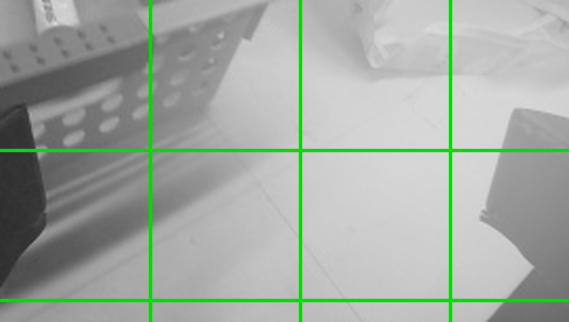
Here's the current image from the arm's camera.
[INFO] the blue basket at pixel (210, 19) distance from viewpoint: 0.139 metres
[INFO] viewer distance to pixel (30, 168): 0.077 metres
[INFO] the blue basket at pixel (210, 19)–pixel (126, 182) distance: 0.086 metres
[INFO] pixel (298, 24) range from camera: 0.280 metres
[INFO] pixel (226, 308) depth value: 0.179 metres
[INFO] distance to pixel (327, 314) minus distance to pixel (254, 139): -0.033 metres
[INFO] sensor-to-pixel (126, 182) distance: 0.190 metres
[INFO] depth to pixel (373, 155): 0.247 metres
